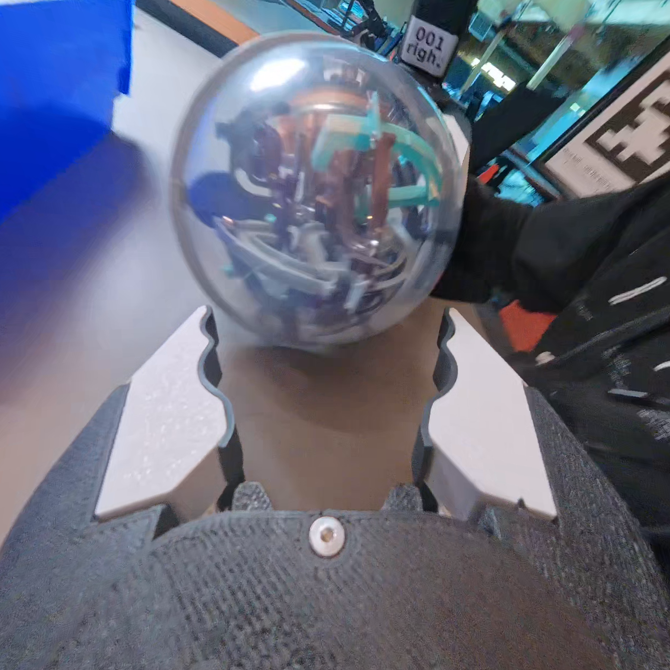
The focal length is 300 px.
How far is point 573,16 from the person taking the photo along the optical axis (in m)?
4.716

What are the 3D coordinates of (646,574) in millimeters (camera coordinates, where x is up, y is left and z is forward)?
(-39, -51, 51)

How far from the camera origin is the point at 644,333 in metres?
0.252

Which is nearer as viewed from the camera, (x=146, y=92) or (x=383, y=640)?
(x=383, y=640)

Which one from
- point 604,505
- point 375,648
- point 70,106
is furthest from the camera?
point 70,106

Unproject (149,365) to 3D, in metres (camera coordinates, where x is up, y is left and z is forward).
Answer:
(-0.009, 0.057, 0.092)

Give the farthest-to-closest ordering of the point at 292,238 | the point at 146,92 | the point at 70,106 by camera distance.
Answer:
the point at 146,92
the point at 70,106
the point at 292,238

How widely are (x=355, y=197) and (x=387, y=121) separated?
0.033 m

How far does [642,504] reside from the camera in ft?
0.700

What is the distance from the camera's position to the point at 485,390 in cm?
8.6

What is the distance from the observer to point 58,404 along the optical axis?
0.133m

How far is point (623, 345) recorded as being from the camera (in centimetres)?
26.0

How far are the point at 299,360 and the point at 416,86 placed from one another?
0.163 metres

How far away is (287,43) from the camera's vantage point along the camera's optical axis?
120 millimetres

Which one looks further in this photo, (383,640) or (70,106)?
(70,106)

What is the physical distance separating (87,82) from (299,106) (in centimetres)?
19.9

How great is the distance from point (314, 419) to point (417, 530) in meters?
0.142

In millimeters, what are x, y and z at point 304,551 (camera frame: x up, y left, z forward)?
(-35, 5, 49)

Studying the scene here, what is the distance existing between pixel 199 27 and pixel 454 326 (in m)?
0.769

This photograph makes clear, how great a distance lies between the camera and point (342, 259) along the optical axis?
0.420 feet

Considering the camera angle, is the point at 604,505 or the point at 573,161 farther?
the point at 573,161

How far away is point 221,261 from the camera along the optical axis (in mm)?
129

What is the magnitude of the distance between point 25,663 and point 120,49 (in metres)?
0.351
